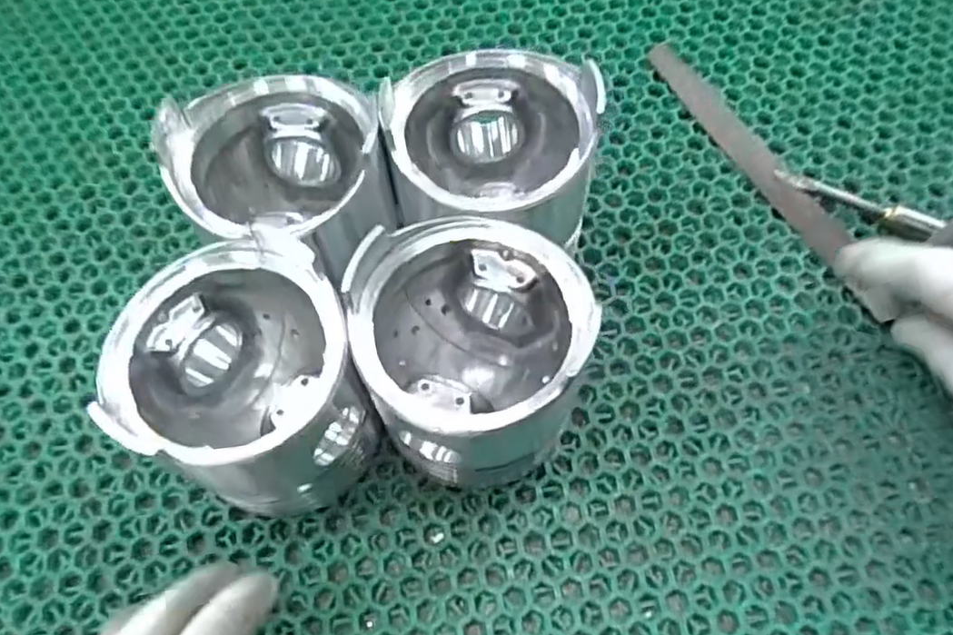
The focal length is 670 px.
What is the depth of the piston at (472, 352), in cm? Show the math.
Edges: (471, 217), (471, 489)
Actual span ≈ 10.9 cm
Apparent span = 489 − 217 = 272 px
Distance = focal length × actual span ÷ apparent span = 670 × 10.9 ÷ 272 = 26.8 cm
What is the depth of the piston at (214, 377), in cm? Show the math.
Edges: (86, 408), (372, 408)
Actual span ≈ 11.6 cm
Apparent span = 372 − 86 = 286 px
Distance = focal length × actual span ÷ apparent span = 670 × 11.6 ÷ 286 = 27.2 cm
